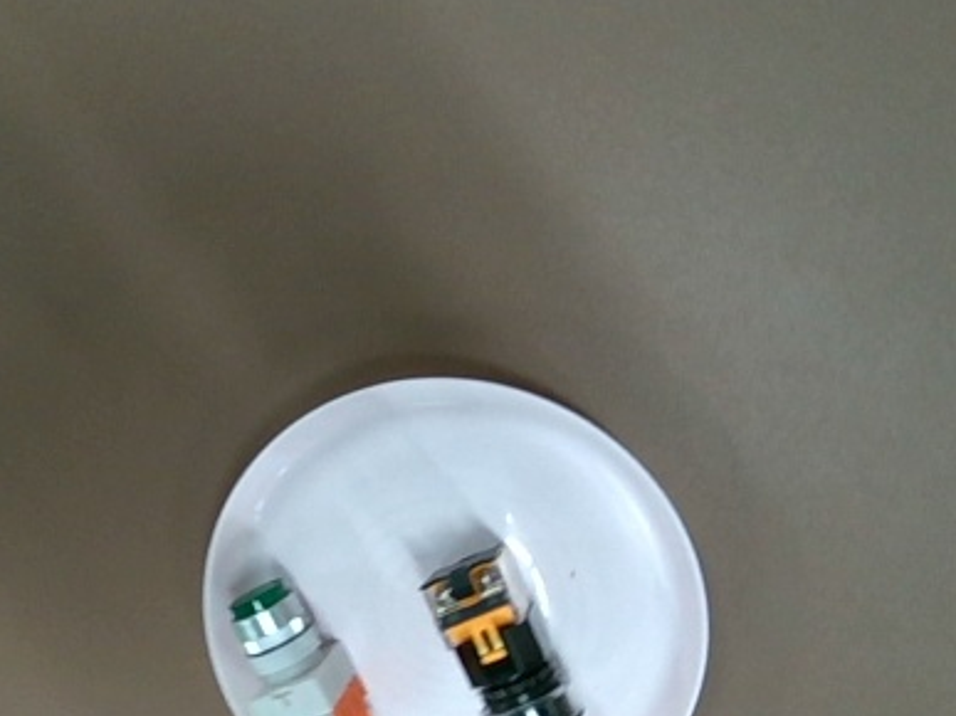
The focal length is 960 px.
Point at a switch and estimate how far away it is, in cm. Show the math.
Position in the image: (495, 648)
Edge pixels: (466, 669), (537, 635)
Size in pixels = sqrt((537 - 466)^2 + (669 - 635)^2) = 79 px
True size ≈ 2.7 cm
Depth = focal length * true size / size in pixels = 960 * 2.7 / 79 = 32.8 cm
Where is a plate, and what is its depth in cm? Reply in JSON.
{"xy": [631, 551], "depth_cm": 34.1}
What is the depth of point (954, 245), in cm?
30.2
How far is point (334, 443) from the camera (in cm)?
35.7
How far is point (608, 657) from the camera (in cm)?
35.0
